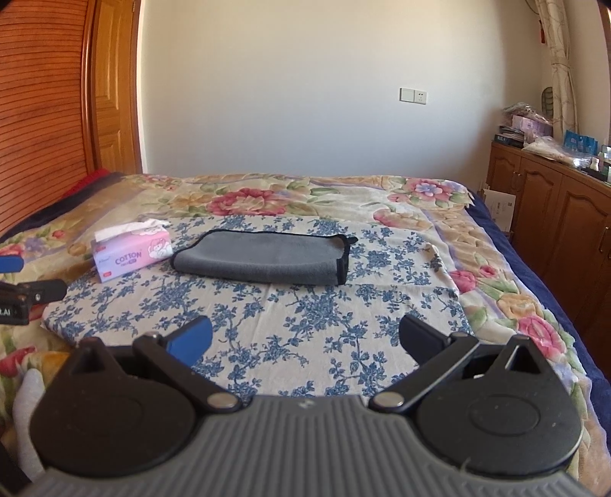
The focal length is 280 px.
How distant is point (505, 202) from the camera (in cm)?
128.8

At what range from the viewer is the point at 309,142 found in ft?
5.535

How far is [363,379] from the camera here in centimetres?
27.1

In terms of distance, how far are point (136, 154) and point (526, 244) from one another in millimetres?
2564

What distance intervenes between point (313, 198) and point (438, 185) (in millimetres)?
485

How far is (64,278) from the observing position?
0.439 metres

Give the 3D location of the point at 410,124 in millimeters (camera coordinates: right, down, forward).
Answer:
(635, -775, 1536)

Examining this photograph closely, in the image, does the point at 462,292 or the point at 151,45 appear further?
the point at 151,45

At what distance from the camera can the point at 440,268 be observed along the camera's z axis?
46.6 centimetres

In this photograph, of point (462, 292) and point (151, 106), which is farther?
point (151, 106)

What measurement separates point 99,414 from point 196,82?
6.691ft

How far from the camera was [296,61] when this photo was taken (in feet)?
4.749

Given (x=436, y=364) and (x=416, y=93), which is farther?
(x=416, y=93)

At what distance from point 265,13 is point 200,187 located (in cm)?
130.1

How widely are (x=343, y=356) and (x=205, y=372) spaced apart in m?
0.154

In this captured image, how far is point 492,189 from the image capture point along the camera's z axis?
150.3 centimetres

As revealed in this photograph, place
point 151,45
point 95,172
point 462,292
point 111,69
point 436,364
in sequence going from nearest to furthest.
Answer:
1. point 436,364
2. point 462,292
3. point 95,172
4. point 111,69
5. point 151,45

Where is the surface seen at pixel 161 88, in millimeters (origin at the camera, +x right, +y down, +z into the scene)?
(-1046, -1163, 1584)

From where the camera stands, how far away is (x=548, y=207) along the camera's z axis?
0.933 m

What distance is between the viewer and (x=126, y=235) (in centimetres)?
42.7

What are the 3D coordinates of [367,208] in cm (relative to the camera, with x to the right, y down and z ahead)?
(17.6, -12.4, 80.5)

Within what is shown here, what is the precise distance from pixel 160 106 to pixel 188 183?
116.6 centimetres

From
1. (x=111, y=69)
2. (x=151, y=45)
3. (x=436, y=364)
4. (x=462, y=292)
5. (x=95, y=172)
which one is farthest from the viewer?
(x=151, y=45)
